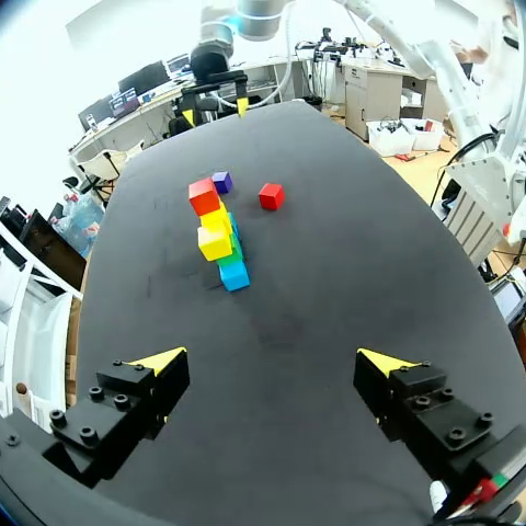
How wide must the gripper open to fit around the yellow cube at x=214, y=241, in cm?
3.5 centimetres, roughly.
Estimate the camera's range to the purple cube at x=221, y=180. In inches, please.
Depth: 15.9 inches.
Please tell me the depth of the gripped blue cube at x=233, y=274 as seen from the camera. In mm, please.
About 286 millimetres from the camera.
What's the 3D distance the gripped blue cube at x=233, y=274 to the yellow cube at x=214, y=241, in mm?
Around 58 millimetres.
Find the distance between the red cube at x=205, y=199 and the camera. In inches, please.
I'd estimate 9.8 inches.
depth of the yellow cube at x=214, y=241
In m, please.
Approximately 0.243 metres.
